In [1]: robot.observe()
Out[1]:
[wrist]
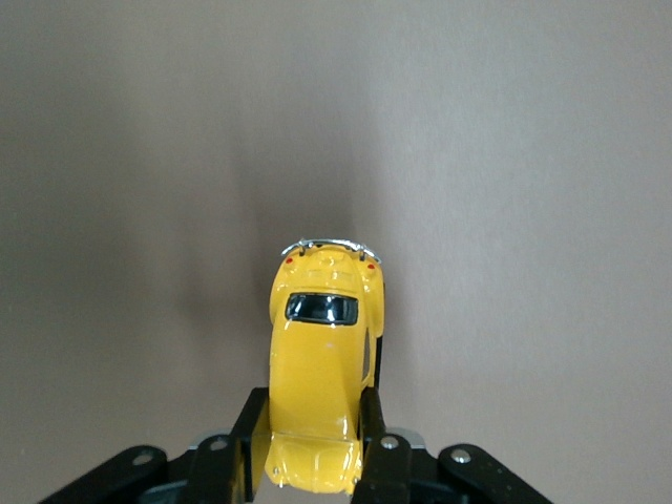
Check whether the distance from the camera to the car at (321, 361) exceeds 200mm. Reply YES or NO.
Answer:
NO
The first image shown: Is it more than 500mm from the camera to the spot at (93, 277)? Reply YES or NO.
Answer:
NO
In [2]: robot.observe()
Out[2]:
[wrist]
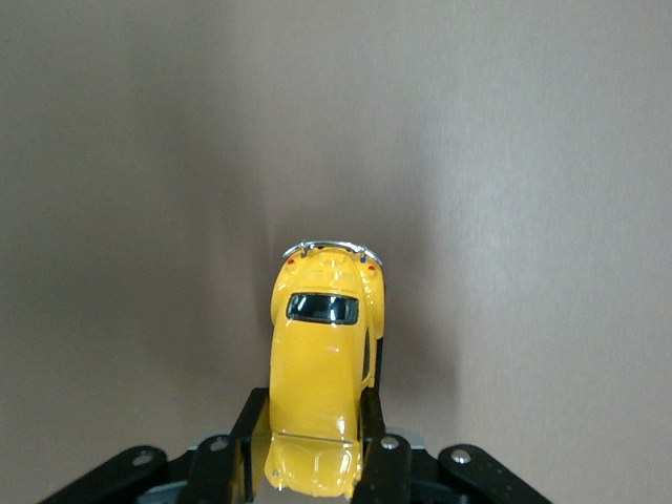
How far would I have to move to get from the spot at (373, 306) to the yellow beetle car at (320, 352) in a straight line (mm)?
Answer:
27mm
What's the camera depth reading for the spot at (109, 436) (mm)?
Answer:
196mm
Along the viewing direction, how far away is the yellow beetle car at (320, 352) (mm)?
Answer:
144mm
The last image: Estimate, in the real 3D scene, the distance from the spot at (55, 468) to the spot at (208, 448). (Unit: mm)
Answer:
146mm
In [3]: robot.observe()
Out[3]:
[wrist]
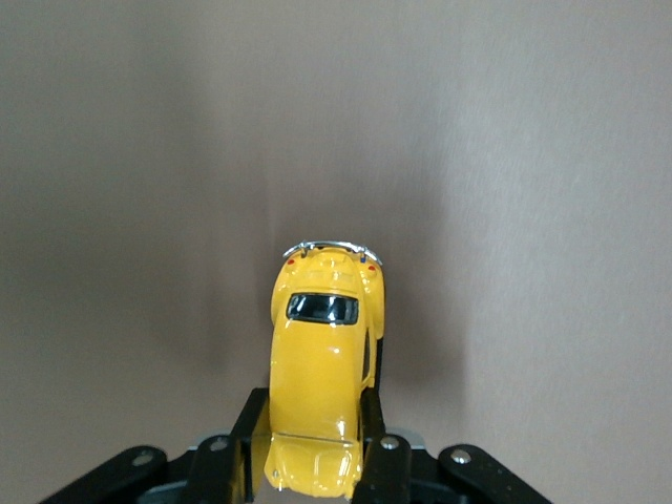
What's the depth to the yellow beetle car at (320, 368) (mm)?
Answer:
143mm
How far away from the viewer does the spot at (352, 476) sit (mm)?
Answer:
144mm
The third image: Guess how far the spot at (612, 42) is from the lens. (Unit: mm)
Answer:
147mm
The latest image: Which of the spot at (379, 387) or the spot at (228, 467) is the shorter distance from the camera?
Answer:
the spot at (228, 467)
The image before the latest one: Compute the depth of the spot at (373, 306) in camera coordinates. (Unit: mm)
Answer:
155mm
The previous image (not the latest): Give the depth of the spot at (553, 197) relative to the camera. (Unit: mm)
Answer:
157mm
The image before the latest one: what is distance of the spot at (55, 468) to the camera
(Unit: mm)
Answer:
202mm
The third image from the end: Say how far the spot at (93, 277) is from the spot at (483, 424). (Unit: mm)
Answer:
233mm
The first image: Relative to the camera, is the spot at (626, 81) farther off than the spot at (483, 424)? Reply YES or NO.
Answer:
NO
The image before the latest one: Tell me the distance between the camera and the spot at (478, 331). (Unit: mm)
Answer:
166mm
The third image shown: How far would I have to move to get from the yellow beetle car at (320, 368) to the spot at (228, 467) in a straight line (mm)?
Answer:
48mm
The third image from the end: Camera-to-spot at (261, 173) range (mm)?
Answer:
211mm
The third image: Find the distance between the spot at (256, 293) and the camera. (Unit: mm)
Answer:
178mm
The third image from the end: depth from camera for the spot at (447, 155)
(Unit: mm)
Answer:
203mm
